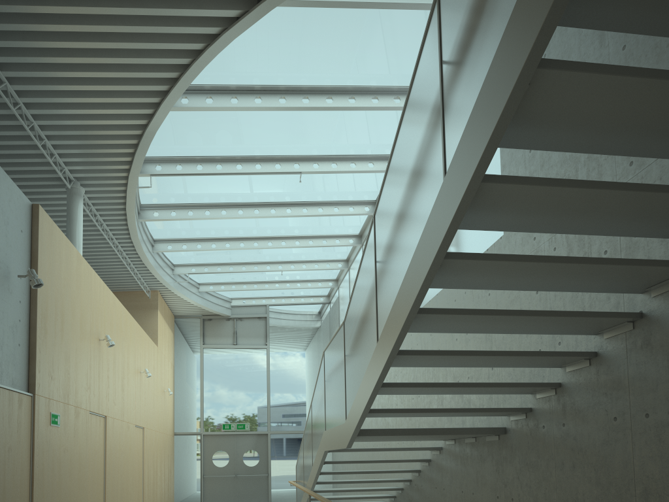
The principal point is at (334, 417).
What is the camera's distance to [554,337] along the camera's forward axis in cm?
453

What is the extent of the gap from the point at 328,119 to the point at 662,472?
659 cm

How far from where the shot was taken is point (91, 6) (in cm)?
481

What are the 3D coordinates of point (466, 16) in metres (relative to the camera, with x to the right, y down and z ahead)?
(0.56, -1.70, 2.35)

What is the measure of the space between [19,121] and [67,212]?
5.95 ft

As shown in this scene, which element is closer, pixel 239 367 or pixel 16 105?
pixel 16 105

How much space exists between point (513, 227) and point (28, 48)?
17.2ft

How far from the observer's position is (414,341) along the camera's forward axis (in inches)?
331

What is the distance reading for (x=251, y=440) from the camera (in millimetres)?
16784

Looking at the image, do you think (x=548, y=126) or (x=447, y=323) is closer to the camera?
(x=548, y=126)

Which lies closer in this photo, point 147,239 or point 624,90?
point 624,90

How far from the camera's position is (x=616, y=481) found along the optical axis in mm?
3783

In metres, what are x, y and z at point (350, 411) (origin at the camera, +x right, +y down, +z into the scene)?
(0.15, -0.05, 5.06)

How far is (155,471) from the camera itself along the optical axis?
514 inches

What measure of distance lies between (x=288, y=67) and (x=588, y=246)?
4.51 metres

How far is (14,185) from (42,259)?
2.57 ft

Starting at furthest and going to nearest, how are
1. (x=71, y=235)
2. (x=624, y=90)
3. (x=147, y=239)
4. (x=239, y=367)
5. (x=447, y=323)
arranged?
(x=239, y=367) > (x=147, y=239) > (x=71, y=235) > (x=447, y=323) > (x=624, y=90)

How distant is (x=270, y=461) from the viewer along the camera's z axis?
1676 cm

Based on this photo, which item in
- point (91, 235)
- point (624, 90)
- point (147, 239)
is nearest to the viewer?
point (624, 90)

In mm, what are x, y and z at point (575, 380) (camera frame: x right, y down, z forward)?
(1845, -284, 4253)

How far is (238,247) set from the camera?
11.9m

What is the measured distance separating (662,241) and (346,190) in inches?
298

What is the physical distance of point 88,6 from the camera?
4.80 m
